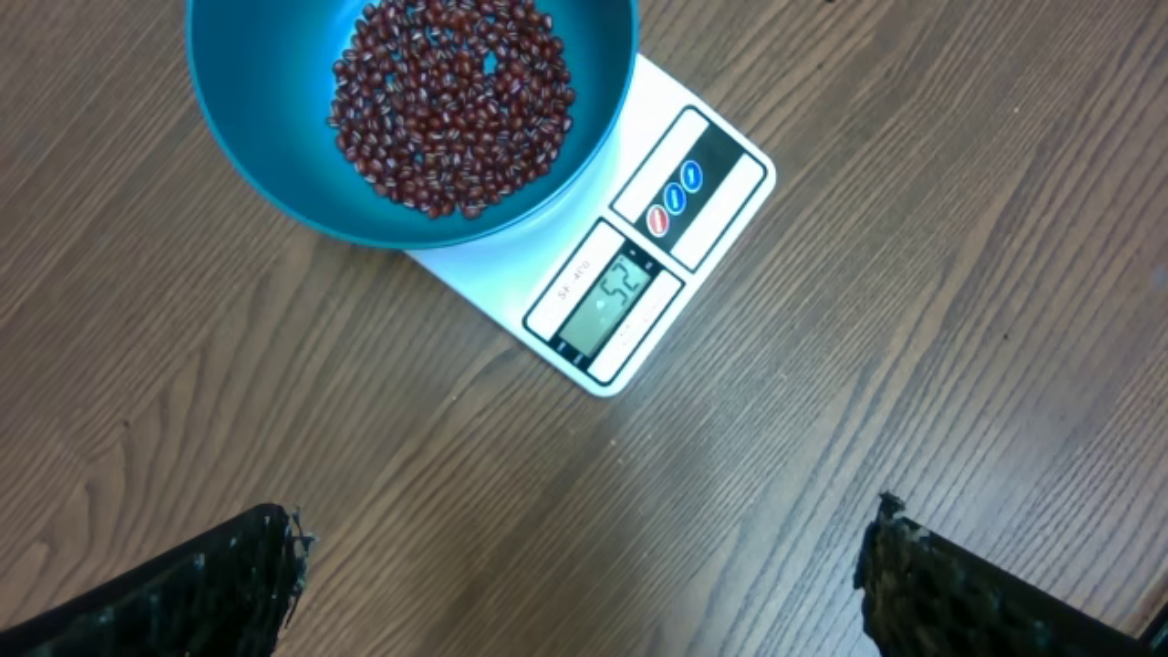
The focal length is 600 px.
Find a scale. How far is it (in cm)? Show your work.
Position in the image: (586, 280)
Edges: (509, 330), (691, 92)
Apparent span = √((691 - 509)² + (330 - 92)²) = 300 px
Physical span ≈ 15.2 cm
Distance = focal length × physical span / apparent span = 600 × 15.2 / 300 = 30.4 cm
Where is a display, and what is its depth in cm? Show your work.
Position in the image: (623, 283)
Edges: (574, 348), (635, 266)
Apparent span = √((635 - 574)² + (348 - 266)²) = 102 px
Physical span ≈ 5.2 cm
Distance = focal length × physical span / apparent span = 600 × 5.2 / 102 = 30.6 cm
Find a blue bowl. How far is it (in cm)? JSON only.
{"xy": [265, 44], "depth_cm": 25.2}
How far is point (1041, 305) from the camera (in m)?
0.320
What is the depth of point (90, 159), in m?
0.318
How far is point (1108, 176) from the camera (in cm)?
32.2
